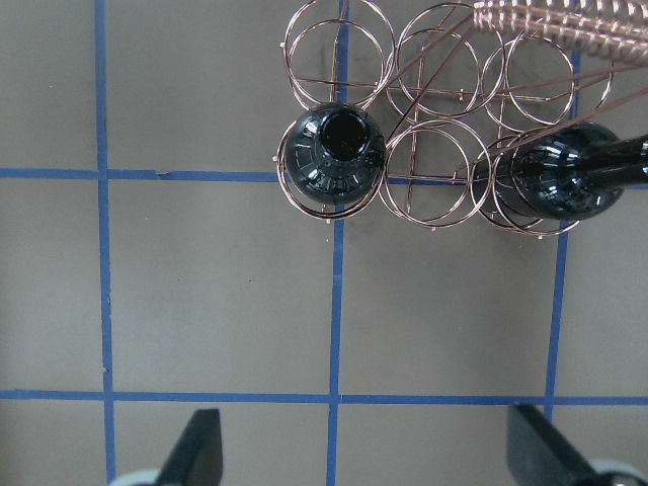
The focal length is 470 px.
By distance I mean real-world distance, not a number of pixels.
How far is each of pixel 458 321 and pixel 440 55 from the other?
0.914 ft

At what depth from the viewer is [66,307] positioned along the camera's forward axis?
0.495m

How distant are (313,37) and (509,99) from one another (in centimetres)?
21.0

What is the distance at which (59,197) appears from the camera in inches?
18.96

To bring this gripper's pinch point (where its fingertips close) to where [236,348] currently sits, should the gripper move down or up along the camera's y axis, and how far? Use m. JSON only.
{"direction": "down", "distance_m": 0.057}

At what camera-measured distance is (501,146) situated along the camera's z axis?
1.595 feet

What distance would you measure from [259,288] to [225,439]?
0.176m

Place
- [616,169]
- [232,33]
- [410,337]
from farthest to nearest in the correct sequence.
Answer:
1. [410,337]
2. [232,33]
3. [616,169]

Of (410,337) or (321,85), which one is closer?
(321,85)

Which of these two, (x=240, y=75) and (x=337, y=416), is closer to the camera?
(x=240, y=75)

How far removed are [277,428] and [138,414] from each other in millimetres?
153

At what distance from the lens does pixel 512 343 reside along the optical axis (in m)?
0.510

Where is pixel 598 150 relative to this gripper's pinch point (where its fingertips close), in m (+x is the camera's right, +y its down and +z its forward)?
(0.153, -0.115, 0.125)

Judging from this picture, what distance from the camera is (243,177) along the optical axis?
0.483 metres

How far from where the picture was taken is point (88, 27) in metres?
0.463

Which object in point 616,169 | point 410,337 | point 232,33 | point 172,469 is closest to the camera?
point 172,469

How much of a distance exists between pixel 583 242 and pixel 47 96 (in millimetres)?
576

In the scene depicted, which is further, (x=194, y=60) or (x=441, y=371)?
(x=441, y=371)

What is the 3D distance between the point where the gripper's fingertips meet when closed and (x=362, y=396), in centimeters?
37.2

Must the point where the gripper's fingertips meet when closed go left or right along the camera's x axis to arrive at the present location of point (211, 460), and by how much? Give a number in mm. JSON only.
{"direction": "left", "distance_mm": 44}

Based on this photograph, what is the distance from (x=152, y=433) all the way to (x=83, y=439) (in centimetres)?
7.6

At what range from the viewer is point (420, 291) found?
501 mm

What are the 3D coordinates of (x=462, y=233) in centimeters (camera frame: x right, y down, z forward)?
(14.0, -0.7, 49.4)

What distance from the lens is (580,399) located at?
20.45 inches

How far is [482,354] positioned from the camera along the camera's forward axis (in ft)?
1.676

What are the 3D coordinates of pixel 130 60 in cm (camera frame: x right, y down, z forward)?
(-20.0, -18.0, 46.7)

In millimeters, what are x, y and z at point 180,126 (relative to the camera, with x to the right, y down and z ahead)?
(-152, -116, 476)
